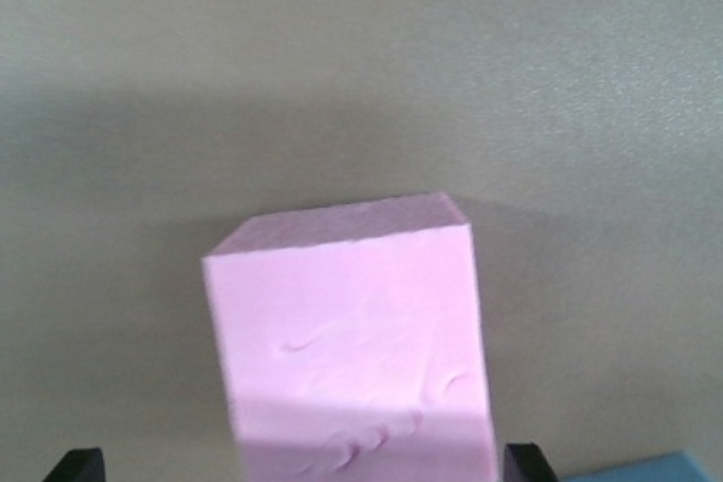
Which way is the pink block from the fingertips, left or right, and how far? (in inches) Format: JSON Positive means right.
Answer: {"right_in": 0.4}
How far from the camera would you say the pink block is? (in inches) Format: JSON
Answer: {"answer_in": 6.1}
